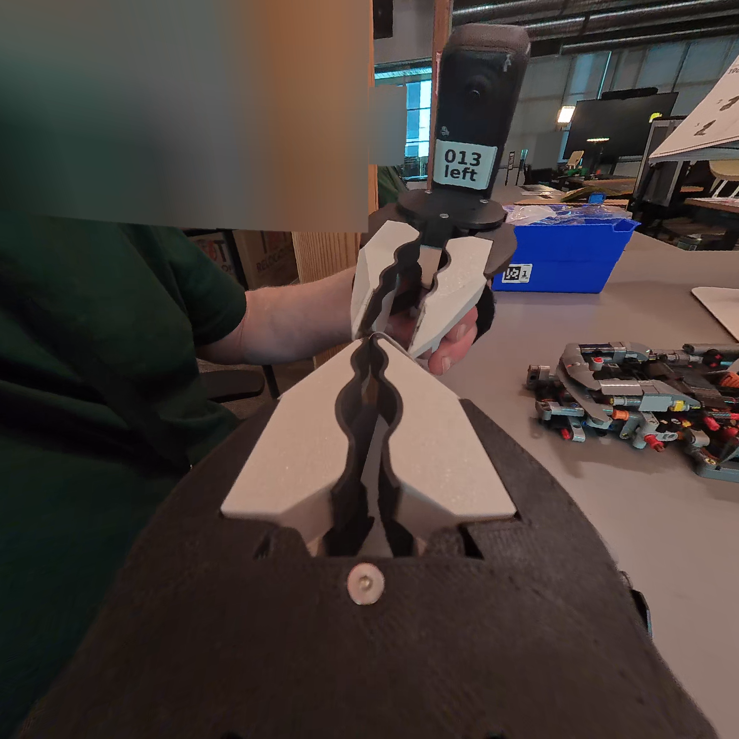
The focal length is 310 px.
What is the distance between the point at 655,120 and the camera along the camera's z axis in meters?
1.346

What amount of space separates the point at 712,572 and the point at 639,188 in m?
1.918

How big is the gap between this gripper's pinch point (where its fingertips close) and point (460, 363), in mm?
216

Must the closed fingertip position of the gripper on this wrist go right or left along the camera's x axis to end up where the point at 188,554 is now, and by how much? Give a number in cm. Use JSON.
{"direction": "left", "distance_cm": 3.4}

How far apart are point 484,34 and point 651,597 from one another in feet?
0.973

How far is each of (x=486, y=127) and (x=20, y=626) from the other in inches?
12.84

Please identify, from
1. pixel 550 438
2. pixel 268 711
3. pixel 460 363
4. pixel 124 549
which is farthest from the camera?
pixel 460 363

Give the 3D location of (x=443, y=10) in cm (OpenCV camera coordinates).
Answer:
(87.0, -419.4, 362.3)

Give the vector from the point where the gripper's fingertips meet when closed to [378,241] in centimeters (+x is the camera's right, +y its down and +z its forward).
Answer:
(0.5, -6.0, 2.9)

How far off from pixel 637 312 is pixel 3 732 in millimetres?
631

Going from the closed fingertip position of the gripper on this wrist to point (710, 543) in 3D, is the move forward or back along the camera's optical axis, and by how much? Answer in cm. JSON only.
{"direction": "forward", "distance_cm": 2.4}

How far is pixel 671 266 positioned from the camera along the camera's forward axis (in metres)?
0.579

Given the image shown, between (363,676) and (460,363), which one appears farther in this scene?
(460,363)

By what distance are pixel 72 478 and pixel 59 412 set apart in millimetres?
34

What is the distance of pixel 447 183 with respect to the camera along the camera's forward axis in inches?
8.77

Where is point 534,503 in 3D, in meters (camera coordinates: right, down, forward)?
(0.035, 0.028, 0.066)

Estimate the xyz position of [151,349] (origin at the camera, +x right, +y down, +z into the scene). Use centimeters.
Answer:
(-15.7, -1.4, 22.3)

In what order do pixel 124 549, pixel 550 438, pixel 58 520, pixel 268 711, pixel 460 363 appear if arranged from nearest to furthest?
pixel 268 711 → pixel 58 520 → pixel 124 549 → pixel 550 438 → pixel 460 363

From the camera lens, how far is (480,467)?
0.074 m

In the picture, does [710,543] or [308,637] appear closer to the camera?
[308,637]

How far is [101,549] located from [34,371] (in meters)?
0.095

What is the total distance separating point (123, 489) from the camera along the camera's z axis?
0.170 meters

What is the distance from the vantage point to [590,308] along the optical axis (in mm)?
445

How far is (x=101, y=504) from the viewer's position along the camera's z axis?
6.19 inches

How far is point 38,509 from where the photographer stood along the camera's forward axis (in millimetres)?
132

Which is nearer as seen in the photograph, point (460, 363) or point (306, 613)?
point (306, 613)

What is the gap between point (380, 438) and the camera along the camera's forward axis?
0.256 metres
